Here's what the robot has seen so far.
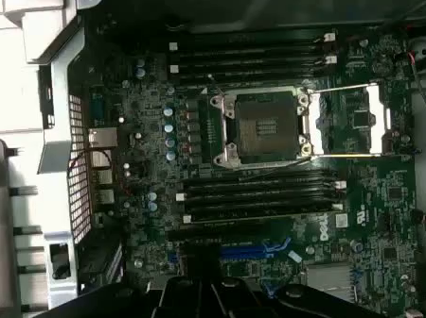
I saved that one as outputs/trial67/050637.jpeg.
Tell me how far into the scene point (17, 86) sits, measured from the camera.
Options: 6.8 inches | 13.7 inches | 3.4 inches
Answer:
13.7 inches
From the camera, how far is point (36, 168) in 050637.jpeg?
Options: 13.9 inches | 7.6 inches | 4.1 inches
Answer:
13.9 inches
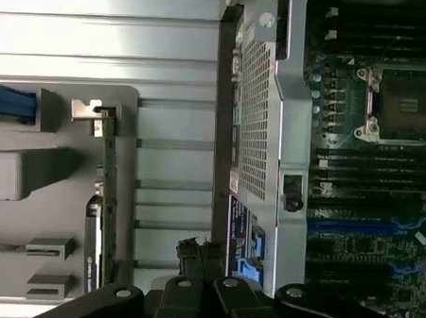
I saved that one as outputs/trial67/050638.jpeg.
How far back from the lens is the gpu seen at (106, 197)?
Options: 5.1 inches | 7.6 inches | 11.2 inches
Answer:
11.2 inches
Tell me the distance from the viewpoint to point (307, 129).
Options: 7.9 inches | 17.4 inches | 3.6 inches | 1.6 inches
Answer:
7.9 inches
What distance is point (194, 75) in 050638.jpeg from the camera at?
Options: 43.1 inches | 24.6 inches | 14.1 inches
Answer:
14.1 inches
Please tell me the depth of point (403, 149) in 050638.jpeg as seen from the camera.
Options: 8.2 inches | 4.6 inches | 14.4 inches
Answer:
14.4 inches
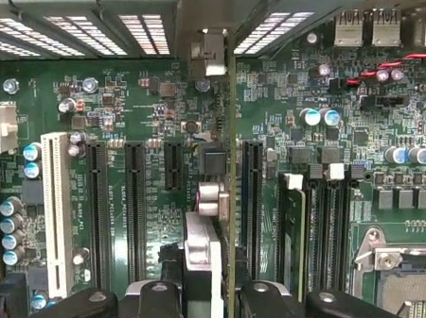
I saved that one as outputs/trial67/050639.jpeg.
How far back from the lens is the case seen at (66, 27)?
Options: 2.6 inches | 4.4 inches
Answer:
4.4 inches
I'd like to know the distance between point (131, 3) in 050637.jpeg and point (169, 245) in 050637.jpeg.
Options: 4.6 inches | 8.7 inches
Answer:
8.7 inches
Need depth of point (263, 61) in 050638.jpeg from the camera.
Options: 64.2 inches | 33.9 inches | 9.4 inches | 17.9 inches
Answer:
9.4 inches
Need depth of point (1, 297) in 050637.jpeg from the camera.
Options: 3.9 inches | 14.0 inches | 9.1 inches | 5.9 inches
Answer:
14.0 inches
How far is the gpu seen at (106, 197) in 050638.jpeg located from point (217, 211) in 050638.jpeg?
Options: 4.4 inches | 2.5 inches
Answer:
4.4 inches
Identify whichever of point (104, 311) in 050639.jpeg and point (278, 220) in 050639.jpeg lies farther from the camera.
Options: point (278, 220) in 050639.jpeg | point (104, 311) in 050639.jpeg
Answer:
point (278, 220) in 050639.jpeg
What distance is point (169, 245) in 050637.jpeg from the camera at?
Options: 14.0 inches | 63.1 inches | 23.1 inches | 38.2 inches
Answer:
14.0 inches
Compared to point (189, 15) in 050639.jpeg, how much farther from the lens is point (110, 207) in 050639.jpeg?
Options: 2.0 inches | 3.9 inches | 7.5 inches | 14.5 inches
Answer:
3.9 inches
